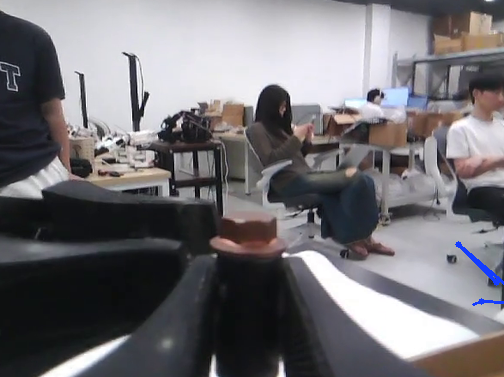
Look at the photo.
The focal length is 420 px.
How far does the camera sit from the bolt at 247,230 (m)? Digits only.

0.11

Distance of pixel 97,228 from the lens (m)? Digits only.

0.17

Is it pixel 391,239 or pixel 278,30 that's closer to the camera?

pixel 391,239

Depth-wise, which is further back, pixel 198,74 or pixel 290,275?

pixel 198,74

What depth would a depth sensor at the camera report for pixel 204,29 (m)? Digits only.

4.09

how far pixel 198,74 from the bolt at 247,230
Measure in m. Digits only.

4.25

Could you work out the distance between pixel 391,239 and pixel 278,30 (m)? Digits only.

2.59

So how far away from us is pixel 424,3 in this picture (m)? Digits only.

5.05

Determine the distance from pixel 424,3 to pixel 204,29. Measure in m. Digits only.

2.83

